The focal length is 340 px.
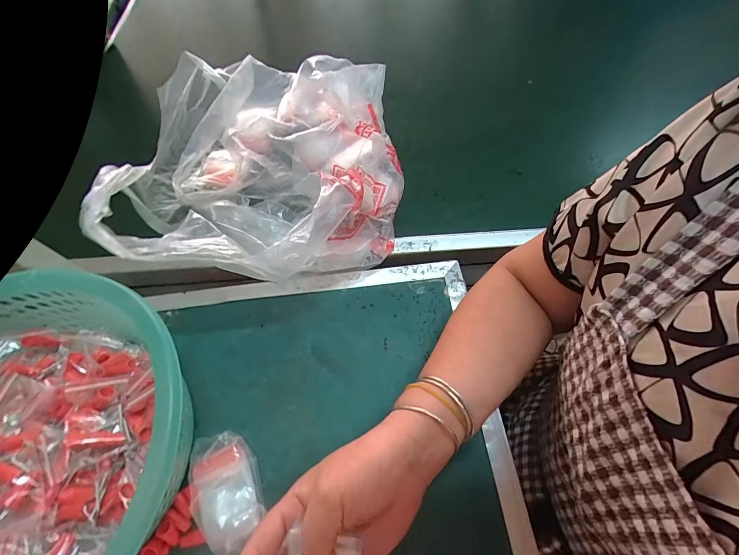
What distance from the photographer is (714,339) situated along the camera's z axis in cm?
16.4

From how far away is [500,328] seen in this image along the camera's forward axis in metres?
0.29

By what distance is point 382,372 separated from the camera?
339 millimetres

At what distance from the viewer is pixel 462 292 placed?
375 mm

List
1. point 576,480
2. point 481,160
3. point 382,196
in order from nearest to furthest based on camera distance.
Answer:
point 576,480 < point 382,196 < point 481,160

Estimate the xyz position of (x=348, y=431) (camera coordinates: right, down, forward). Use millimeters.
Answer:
(-20, 144, 316)

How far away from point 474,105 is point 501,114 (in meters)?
0.04

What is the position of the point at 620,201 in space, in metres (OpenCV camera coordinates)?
(0.169, -0.051, 0.226)

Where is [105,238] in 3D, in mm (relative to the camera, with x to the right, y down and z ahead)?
(-211, -31, 269)

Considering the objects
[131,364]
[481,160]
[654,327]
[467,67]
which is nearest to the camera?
[654,327]

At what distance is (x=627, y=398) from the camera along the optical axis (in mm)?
198

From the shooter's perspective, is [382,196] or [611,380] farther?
[382,196]

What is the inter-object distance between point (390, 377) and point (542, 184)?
427mm

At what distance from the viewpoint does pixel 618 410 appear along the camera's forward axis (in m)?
0.20

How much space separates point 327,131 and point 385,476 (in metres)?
0.38

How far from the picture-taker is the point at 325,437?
1.025 feet

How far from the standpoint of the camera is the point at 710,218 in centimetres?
17.8

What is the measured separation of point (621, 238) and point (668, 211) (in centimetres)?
3.0

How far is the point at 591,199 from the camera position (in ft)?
0.84

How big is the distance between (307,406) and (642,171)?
0.33m

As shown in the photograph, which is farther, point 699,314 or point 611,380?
point 611,380

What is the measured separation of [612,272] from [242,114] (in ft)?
1.69

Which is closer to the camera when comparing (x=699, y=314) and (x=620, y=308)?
(x=699, y=314)
